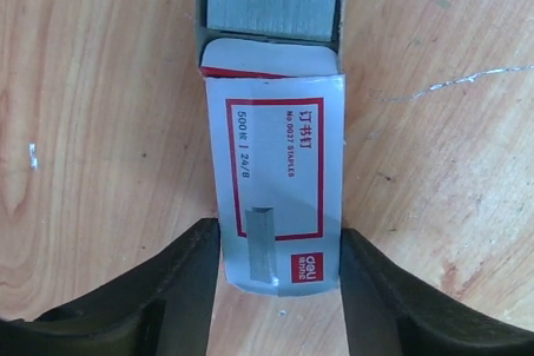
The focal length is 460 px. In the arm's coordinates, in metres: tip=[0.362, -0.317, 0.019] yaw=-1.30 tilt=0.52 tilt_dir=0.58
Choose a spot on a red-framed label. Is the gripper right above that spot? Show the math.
Red-framed label: pixel (278, 177)
Going straight down, the gripper lands at: (277, 232)
Error right in the picture ~ 0.002 m
Error up in the picture ~ 0.023 m
Picture right, in the arm's axes = (cos(yaw), sin(yaw)) = (cos(-1.30), sin(-1.30)) = (0.267, -0.964)
Picture up, in the arm's axes = (-sin(yaw), cos(yaw)) = (0.964, 0.267)
Move = error right * picture right + error up * picture up = 0.002 * (0.267, -0.964) + 0.023 * (0.964, 0.267) = (0.023, 0.004) m
New position = tip + move = (0.362, -0.317) + (0.023, 0.004) = (0.385, -0.313) m
Distance to move = sqrt(0.023**2 + 0.004**2) = 0.023 m
Lined up (within 0.02 m)? 0.023 >= 0.02, so no
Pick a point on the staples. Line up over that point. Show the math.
Staples: pixel (272, 12)
Going straight down, the gripper lands at: (277, 232)
Error right in the picture ~ -0.001 m
Error up in the picture ~ 0.067 m
Picture right, in the arm's axes = (cos(yaw), sin(yaw)) = (cos(-1.30), sin(-1.30)) = (0.267, -0.964)
Picture up, in the arm's axes = (-sin(yaw), cos(yaw)) = (0.964, 0.267)
Move = error right * picture right + error up * picture up = -0.001 * (0.267, -0.964) + 0.067 * (0.964, 0.267) = (0.064, 0.019) m
New position = tip + move = (0.362, -0.317) + (0.064, 0.019) = (0.426, -0.298) m
Distance to move = sqrt(0.064**2 + 0.019**2) = 0.067 m
Lined up before moving (within 0.02 m)? 0.067 >= 0.02, so no
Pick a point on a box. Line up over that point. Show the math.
Box: pixel (275, 124)
Going straight down, the gripper lands at: (277, 232)
Error right in the picture ~ 0.001 m
Error up in the picture ~ 0.039 m
Picture right, in the arm's axes = (cos(yaw), sin(yaw)) = (cos(-1.30), sin(-1.30)) = (0.267, -0.964)
Picture up, in the arm's axes = (-sin(yaw), cos(yaw)) = (0.964, 0.267)
Move = error right * picture right + error up * picture up = 0.001 * (0.267, -0.964) + 0.039 * (0.964, 0.267) = (0.038, 0.009) m
New position = tip + move = (0.362, -0.317) + (0.038, 0.009) = (0.400, -0.308) m
Distance to move = sqrt(0.038**2 + 0.009**2) = 0.039 m
Lined up before moving (within 0.02 m)? 0.039 >= 0.02, so no
